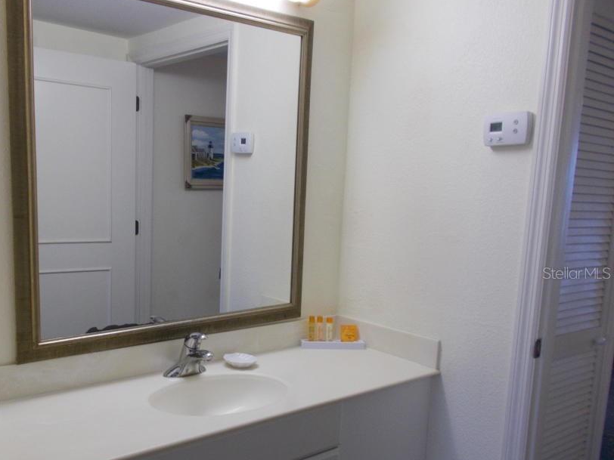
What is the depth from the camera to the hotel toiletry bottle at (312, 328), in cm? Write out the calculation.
Edges: (311, 315), (312, 341)
Real size parallel to the image plane ≈ 10.6 cm
Size in the image = √((312 − 311)² + (341 − 315)²) = 26 px
Focal length ≈ 580 px
Distance from the camera = focal length × real size ÷ size in the image = 580 × 10.6 ÷ 26 = 236.5 cm
